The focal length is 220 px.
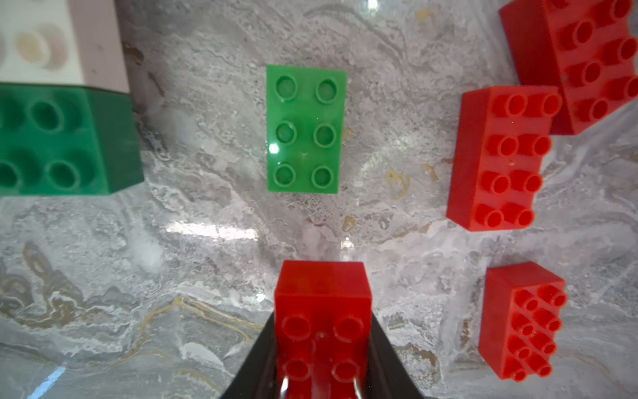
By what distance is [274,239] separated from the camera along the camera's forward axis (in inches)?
4.95

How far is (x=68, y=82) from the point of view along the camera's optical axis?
0.066m

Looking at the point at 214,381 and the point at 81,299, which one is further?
the point at 214,381

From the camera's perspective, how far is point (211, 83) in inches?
4.08

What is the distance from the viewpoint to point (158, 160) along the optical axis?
11.0 cm

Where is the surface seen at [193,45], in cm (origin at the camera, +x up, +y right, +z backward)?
(6.2, -5.6, -9.9)

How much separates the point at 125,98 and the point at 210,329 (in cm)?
12.3

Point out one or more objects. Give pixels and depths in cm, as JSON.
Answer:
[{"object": "flat green lego plate", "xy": [306, 127], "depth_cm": 9.2}, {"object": "grey marbled table", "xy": [207, 242], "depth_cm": 12.3}, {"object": "red plastic lego brick", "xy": [322, 290], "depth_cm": 7.3}]

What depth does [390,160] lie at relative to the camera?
12.0 centimetres

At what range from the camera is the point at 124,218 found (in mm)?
116

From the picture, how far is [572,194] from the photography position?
0.134 m

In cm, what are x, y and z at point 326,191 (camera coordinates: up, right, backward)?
(0.2, 0.3, -9.9)

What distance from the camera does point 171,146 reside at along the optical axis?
10.9 cm

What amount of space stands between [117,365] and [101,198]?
0.101 m

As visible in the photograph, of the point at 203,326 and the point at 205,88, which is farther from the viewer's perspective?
the point at 203,326

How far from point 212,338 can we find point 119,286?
0.059m

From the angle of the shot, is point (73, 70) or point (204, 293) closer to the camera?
point (73, 70)

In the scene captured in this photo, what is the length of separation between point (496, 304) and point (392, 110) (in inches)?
5.03
